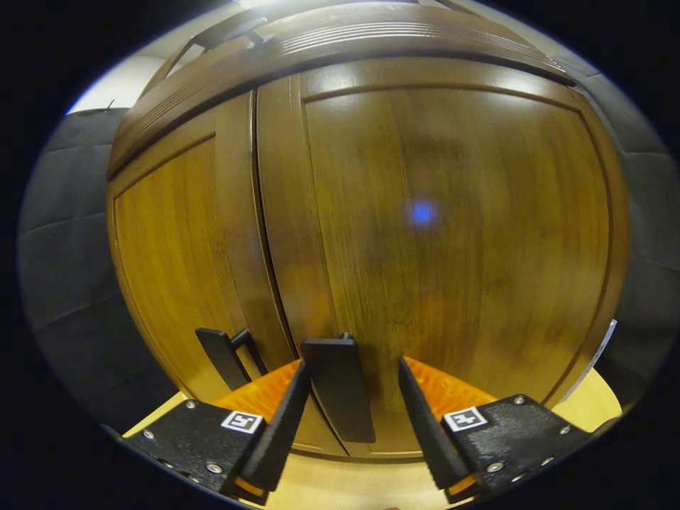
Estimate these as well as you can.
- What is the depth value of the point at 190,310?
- around 16.6 centimeters
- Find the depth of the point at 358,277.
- around 11.4 centimeters
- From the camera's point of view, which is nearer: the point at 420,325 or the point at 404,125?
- the point at 404,125
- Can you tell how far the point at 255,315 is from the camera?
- around 14.4 centimeters
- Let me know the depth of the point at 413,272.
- around 10.7 centimeters
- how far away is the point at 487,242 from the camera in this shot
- around 9.4 centimeters
